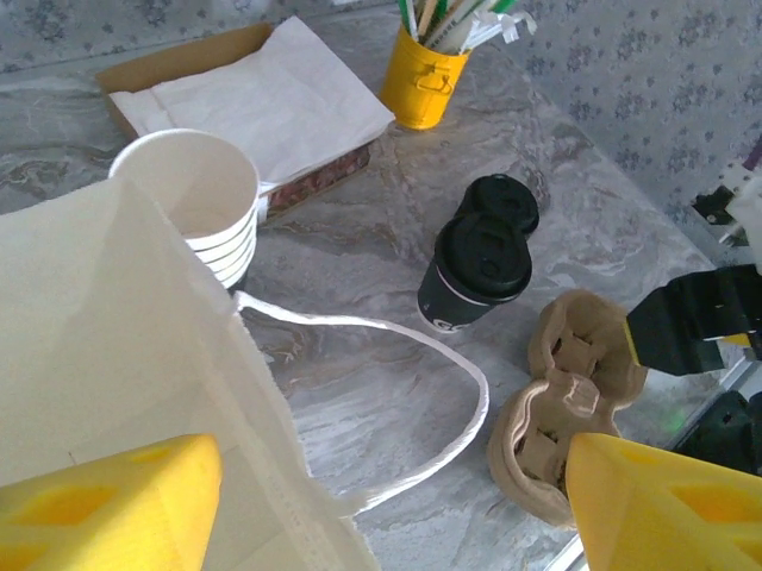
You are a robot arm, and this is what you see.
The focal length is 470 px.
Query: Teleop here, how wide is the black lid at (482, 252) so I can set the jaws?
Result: 8.1cm
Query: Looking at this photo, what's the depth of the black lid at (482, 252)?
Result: 39.5cm
